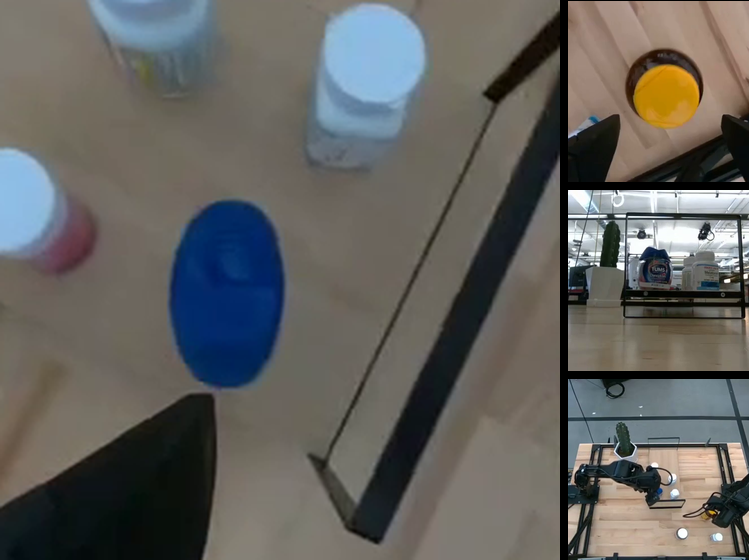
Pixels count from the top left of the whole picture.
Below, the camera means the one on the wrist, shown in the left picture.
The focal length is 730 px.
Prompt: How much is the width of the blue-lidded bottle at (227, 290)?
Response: 4.0 cm.

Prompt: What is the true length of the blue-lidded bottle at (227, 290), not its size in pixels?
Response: 6.9 cm.

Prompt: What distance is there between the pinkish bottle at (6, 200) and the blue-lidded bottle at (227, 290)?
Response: 8.8 cm.

